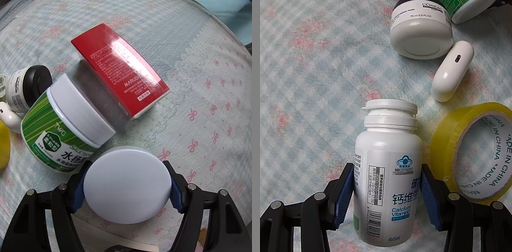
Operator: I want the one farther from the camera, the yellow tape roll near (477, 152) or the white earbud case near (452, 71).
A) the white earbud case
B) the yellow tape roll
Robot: B) the yellow tape roll
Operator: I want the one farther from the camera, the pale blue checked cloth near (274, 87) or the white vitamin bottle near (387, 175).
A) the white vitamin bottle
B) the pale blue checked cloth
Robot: B) the pale blue checked cloth
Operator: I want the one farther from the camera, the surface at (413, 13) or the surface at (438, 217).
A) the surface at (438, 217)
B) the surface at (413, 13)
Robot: B) the surface at (413, 13)
